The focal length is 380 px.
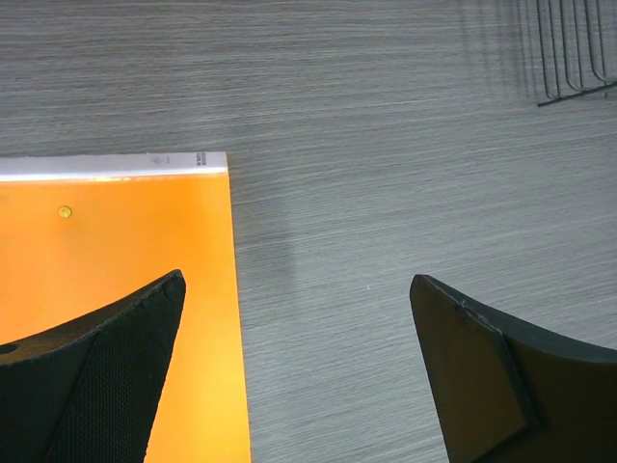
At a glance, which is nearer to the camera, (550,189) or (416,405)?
(416,405)

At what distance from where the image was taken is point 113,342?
0.301 feet

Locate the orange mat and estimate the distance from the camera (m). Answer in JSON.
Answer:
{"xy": [117, 251], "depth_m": 0.270}

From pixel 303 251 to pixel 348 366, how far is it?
0.10 meters

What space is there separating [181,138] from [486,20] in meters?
0.31

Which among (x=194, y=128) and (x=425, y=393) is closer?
(x=194, y=128)

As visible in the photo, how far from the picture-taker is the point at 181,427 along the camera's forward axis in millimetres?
283

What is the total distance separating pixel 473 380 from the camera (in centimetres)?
9.6

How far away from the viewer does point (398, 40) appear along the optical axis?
0.34 m

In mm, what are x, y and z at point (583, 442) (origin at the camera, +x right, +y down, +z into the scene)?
(46, 35, 63)

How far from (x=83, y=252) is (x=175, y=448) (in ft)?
0.53

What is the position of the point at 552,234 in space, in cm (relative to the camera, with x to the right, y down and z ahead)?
(24.1, 0.1, 37.2)

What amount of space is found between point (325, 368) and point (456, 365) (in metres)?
0.22

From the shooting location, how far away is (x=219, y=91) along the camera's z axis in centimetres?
29.8

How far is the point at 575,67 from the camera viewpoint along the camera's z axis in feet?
1.26

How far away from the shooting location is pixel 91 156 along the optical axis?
10.72 inches

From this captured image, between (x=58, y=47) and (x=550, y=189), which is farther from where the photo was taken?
(x=550, y=189)

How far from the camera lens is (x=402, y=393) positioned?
1.077 ft
